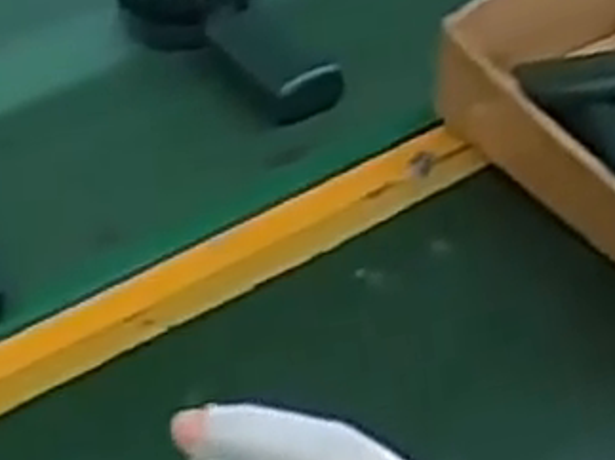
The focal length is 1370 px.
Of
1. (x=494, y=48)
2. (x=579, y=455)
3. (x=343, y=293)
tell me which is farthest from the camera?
(x=494, y=48)

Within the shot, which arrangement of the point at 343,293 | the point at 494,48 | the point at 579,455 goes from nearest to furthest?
the point at 579,455, the point at 343,293, the point at 494,48

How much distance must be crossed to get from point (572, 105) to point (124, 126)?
23.6cm

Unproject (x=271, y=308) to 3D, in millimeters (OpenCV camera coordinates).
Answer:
(-16, 35, 614)

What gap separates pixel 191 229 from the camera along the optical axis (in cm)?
68.7

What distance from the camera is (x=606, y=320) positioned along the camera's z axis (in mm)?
629

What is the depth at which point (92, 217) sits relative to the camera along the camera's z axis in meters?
0.695

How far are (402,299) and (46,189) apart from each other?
20.2 cm

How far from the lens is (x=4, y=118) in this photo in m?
0.749

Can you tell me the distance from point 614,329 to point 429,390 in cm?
9.3

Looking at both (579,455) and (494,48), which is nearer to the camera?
(579,455)

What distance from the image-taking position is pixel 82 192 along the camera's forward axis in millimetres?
707

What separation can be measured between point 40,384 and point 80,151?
0.178 metres

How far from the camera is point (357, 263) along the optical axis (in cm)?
64.4

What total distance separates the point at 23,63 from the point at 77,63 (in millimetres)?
34

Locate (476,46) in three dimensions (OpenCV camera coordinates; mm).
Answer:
(82, -90, 674)

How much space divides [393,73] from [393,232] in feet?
0.451

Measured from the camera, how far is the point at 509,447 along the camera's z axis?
57.2 centimetres

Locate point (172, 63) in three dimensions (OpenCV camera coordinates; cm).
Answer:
(-7.7, -9.5, 77.8)

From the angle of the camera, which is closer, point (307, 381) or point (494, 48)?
point (307, 381)

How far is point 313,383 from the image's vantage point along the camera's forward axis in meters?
0.587

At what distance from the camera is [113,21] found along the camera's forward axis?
0.832 m

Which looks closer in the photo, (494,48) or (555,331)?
(555,331)
